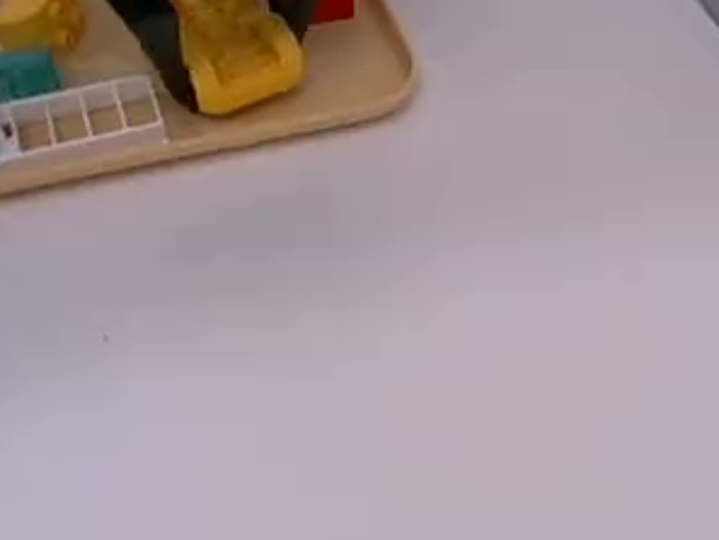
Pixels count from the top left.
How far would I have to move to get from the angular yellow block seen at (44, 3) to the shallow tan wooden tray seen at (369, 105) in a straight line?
167 mm
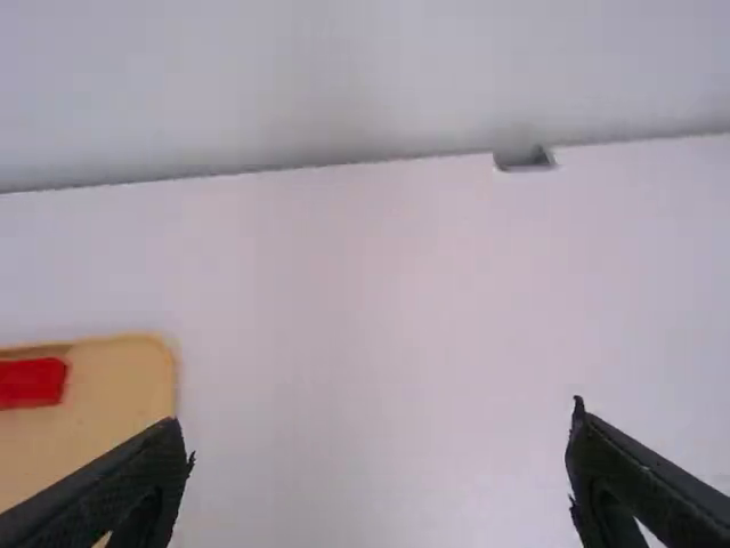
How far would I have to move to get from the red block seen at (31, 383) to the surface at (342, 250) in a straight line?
262 mm
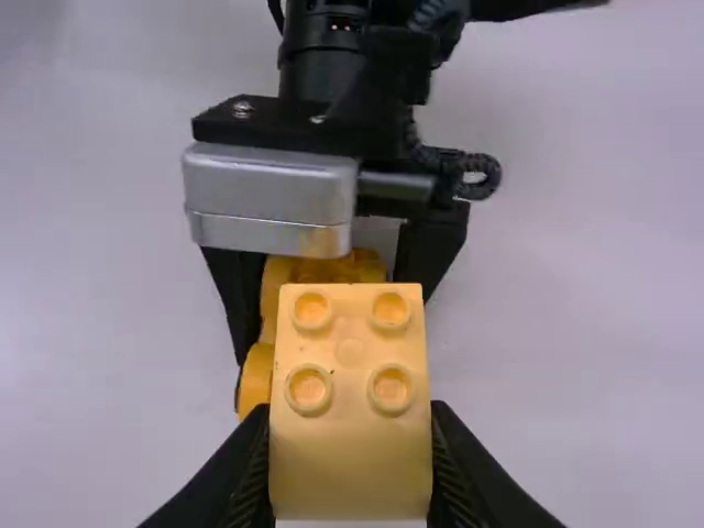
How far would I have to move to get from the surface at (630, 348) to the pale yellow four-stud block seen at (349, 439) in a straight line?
201 mm
